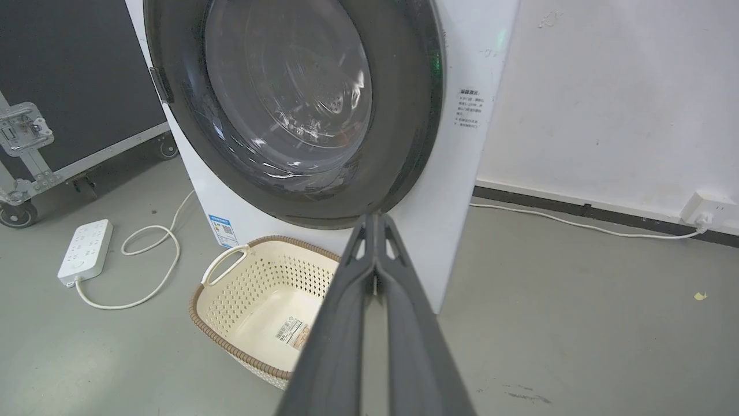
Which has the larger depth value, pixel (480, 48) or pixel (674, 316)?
Probably pixel (674, 316).
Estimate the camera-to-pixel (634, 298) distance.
About 67.0 centimeters.
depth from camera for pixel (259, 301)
Maybe 66.2 centimeters.
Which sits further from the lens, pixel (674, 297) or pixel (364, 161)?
Pixel (674, 297) is the farther one.
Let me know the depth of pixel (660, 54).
62.6 centimeters, roughly.
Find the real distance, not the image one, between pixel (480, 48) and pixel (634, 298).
Best guess: 75.9 centimeters.
